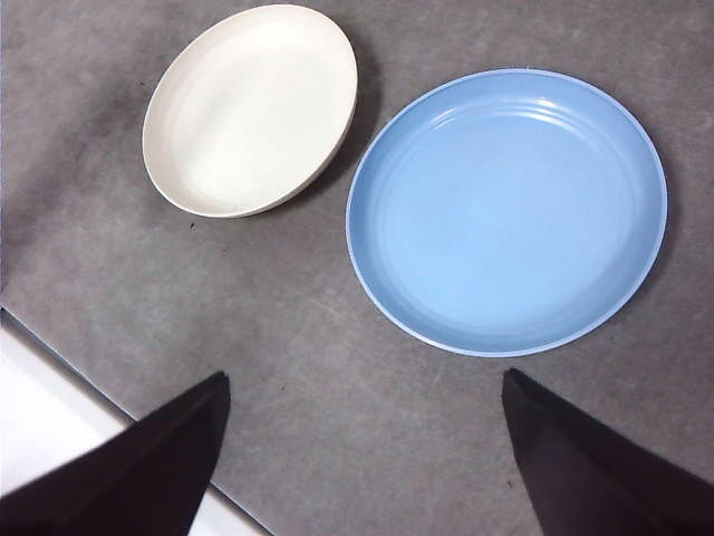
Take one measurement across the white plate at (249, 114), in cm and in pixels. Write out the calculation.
Real size ≈ 19.9 cm
Opposite edges: (165, 197), (337, 26)
Size in the image = √((337 − 165)² + (197 − 26)²) = 243 px
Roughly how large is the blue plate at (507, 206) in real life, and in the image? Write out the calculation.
Real size ≈ 19.8 cm
Opposite edges: (347, 213), (665, 213)
Size in the image = 665 − 347 = 318 px
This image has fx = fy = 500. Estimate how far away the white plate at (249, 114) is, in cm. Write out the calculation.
Distance from the camera = focal length × real size / size in the image = 500 × 19.9 / 243 = 40.9 cm
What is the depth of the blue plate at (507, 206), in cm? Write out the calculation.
Distance from the camera = focal length × real size / size in the image = 500 × 19.8 / 318 = 31.1 cm
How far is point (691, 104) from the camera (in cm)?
33.2
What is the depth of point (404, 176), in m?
0.373
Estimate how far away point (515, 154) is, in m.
0.354
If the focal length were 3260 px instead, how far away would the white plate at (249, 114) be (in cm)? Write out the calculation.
Distance from the camera = focal length × real size / size in the image = 3260 × 19.9 / 243 = 267.0 cm
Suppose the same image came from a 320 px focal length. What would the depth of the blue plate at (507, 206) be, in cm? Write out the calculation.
Distance from the camera = focal length × real size / size in the image = 320 × 19.8 / 318 = 19.9 cm
